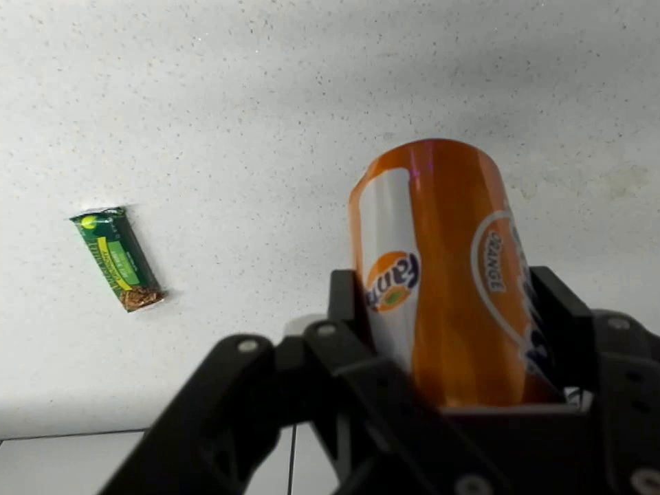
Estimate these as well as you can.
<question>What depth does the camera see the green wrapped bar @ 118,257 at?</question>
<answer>508 mm</answer>
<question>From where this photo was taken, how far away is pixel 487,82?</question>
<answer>428 mm</answer>
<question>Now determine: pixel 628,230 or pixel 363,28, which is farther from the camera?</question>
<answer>pixel 628,230</answer>
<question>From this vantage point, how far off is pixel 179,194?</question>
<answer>493 mm</answer>
